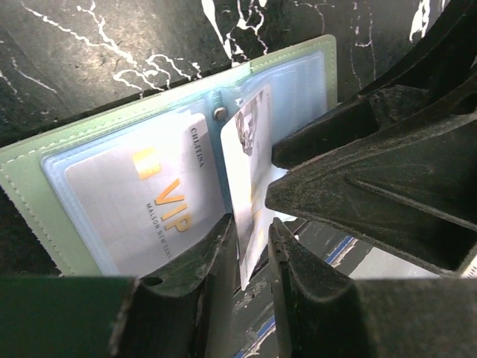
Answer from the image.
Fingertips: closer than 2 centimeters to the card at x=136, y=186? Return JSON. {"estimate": false}
